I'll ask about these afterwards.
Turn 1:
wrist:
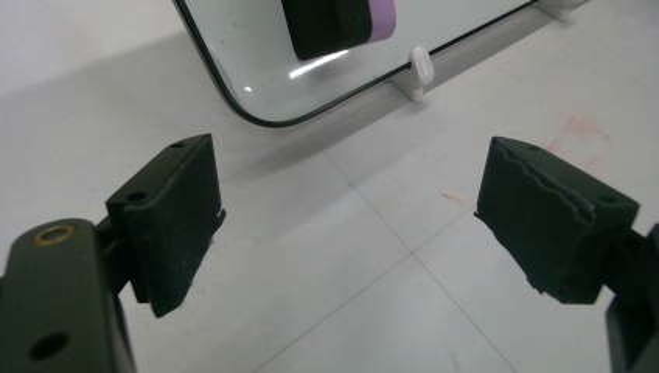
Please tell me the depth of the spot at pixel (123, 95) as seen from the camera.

219 mm

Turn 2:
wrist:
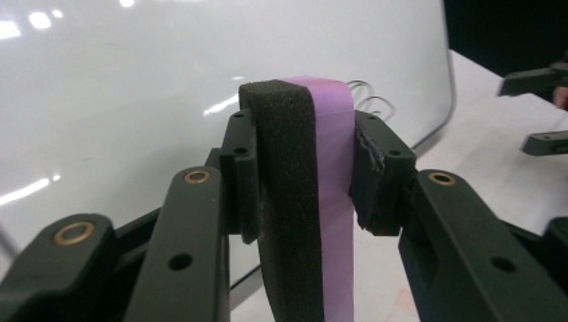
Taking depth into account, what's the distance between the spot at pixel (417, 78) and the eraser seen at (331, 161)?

236 mm

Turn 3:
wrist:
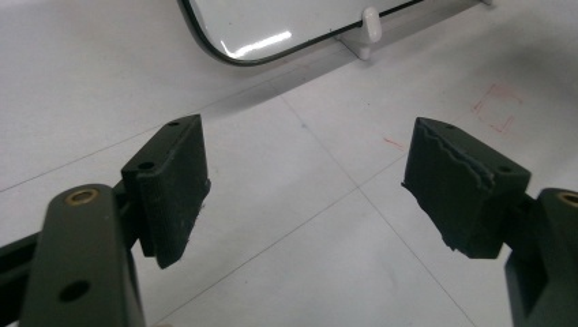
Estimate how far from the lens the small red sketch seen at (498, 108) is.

215 mm

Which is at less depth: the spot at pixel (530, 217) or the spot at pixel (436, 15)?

the spot at pixel (530, 217)

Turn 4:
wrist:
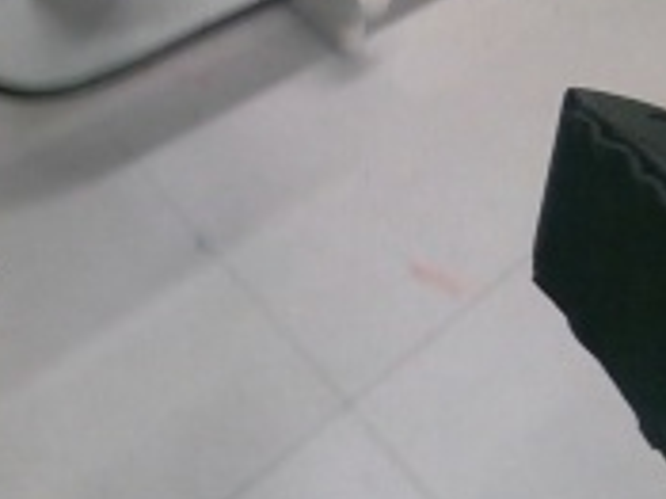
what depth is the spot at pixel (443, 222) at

216 mm

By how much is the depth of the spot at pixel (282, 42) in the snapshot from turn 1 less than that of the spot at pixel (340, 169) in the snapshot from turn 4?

50 mm

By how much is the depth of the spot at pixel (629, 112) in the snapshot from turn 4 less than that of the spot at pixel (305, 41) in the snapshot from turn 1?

50 mm

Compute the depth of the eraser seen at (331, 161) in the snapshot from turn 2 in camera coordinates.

103 mm

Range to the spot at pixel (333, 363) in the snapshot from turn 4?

186 mm

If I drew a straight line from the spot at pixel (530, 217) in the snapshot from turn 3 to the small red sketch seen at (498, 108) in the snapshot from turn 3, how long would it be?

181 mm

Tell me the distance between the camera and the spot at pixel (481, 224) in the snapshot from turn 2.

62 mm

